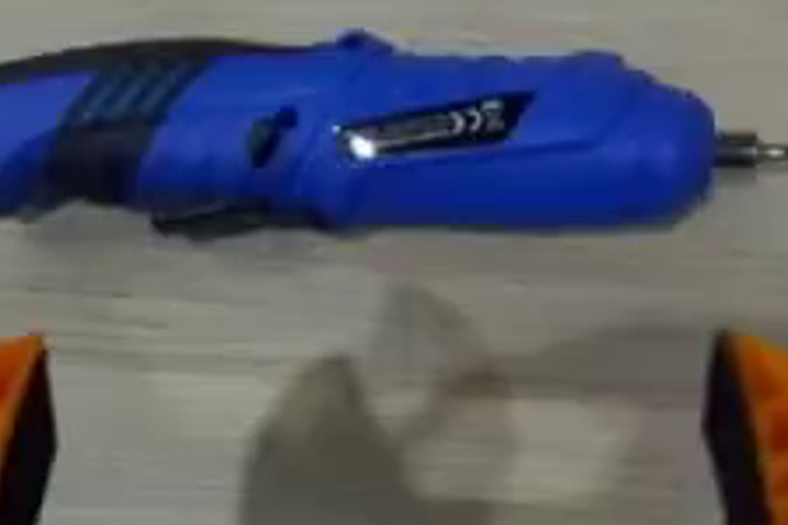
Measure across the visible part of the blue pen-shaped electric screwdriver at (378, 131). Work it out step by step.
True span ≈ 5.0 cm
Endpoints: (378, 39), (380, 225)
Span in pixels = √((380 − 378)² + (225 − 39)²) = 186 px
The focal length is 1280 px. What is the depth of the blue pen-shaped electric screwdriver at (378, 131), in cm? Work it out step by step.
Depth = focal length × true span / span in pixels = 1280 × 5.0 / 186 = 34.4 cm
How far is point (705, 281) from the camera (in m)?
0.359
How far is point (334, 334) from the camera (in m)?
0.368
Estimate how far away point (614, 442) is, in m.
0.357
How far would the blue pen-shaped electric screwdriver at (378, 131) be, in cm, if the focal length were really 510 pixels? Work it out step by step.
Depth = focal length × true span / span in pixels = 510 × 5.0 / 186 = 13.7 cm
